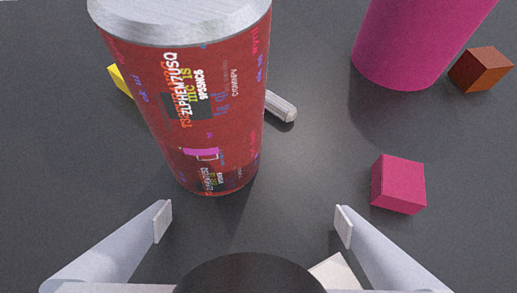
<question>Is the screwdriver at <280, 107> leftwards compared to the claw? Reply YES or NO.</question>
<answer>NO.</answer>
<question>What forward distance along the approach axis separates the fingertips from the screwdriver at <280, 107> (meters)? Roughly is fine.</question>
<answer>Something like 0.06 m.</answer>
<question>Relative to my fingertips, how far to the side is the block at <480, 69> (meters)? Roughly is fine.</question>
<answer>0.20 m to the right, approximately.</answer>
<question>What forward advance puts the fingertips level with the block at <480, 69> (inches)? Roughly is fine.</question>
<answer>3 in more.</answer>
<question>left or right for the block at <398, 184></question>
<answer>My answer: right.</answer>
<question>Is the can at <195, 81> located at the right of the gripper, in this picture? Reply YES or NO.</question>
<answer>NO.</answer>
